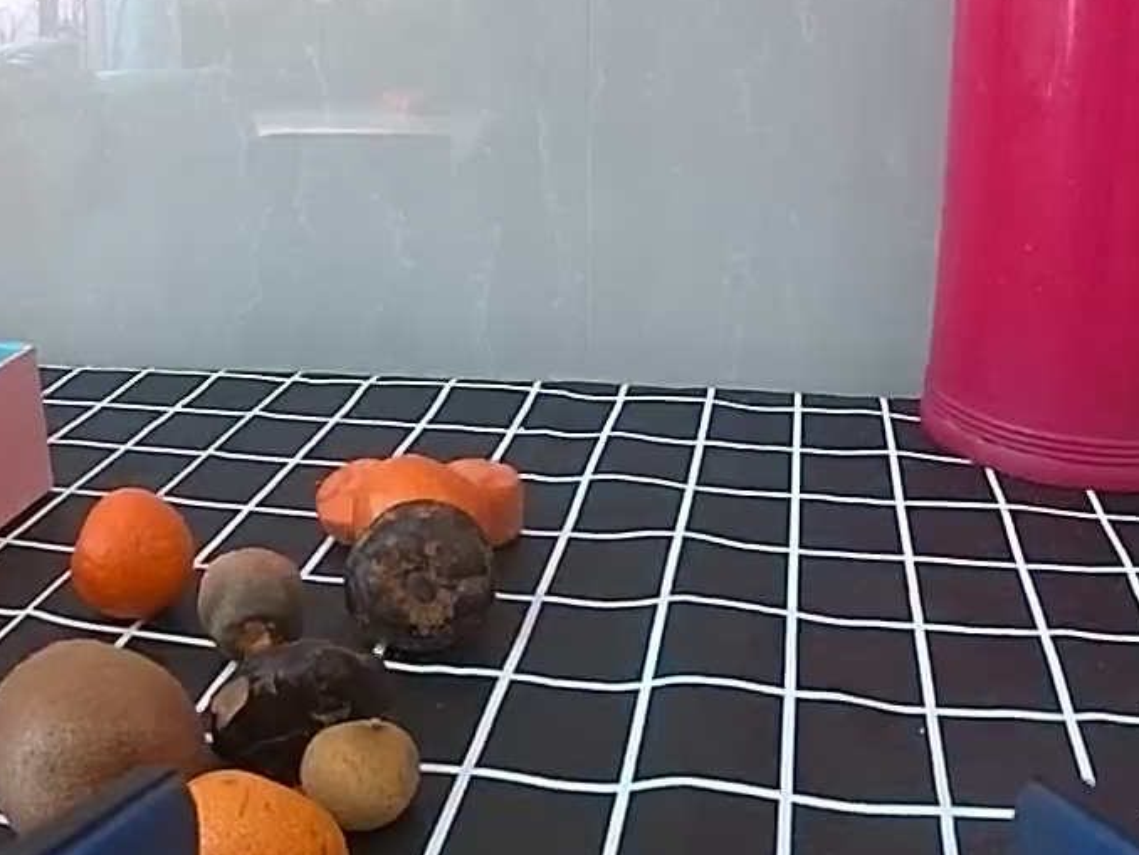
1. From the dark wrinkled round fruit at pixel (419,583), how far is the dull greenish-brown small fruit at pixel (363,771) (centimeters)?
Straight line: 8.3 centimetres.
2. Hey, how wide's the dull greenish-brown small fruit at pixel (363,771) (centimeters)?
Probably around 2.7 centimetres.
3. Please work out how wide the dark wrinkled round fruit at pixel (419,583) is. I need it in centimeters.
I'd estimate 4.2 centimetres.
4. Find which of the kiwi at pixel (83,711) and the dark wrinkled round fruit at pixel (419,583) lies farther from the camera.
I'd go with the dark wrinkled round fruit.
